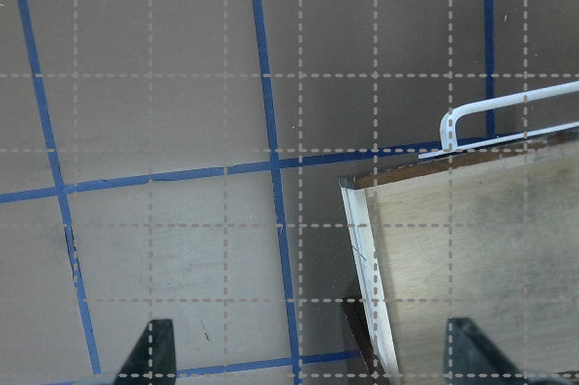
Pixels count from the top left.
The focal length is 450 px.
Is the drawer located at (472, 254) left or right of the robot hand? right
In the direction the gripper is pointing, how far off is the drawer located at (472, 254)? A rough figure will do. roughly 235 millimeters
